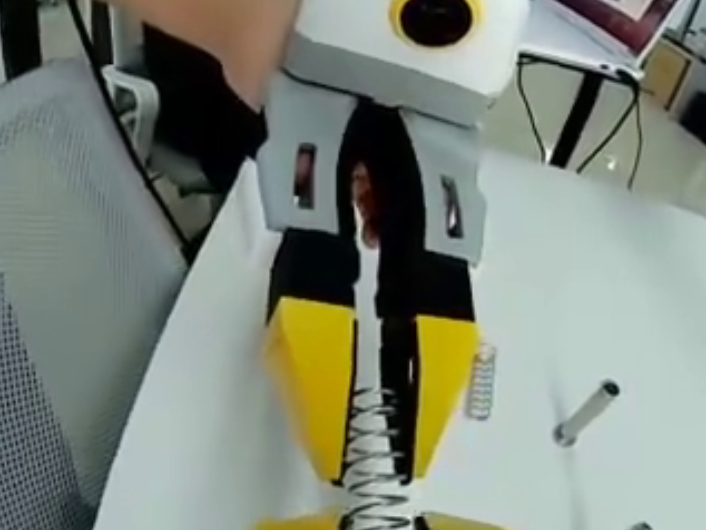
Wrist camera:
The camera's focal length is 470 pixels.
The distance separating the surface at column 695, row 101 and the surface at column 660, row 203 is roughly 181 inches.
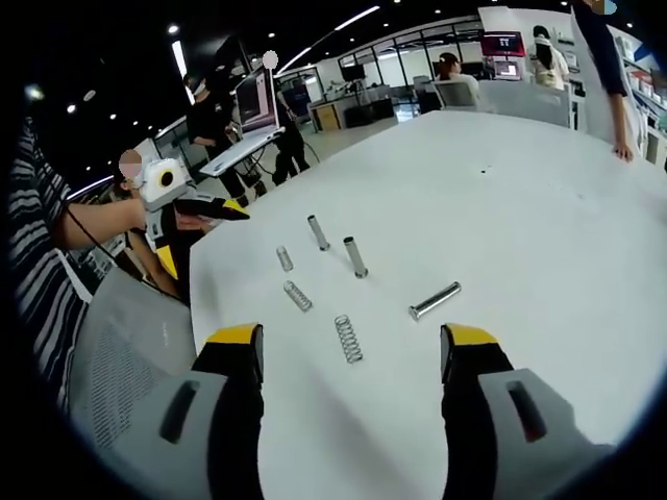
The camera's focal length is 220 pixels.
The distance separating the surface at column 483, row 289 and the surface at column 451, row 97 is roughly 73 inches.
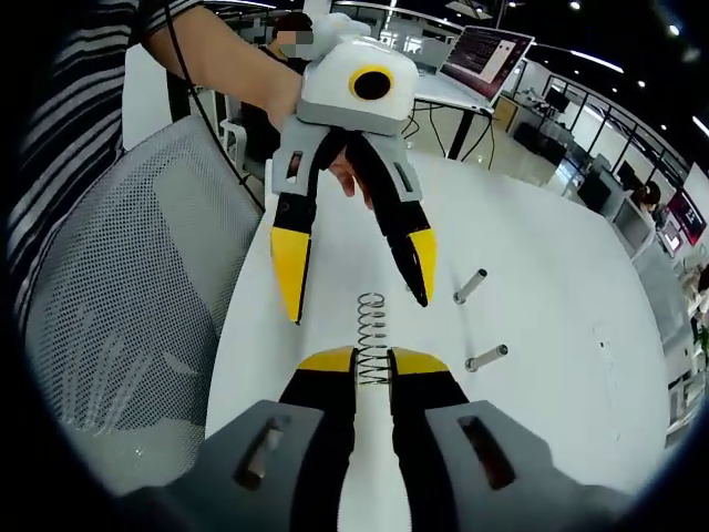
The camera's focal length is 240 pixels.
The distance separating the surface at column 244, row 222 and the surface at column 483, row 303 is roughly 13 inches.
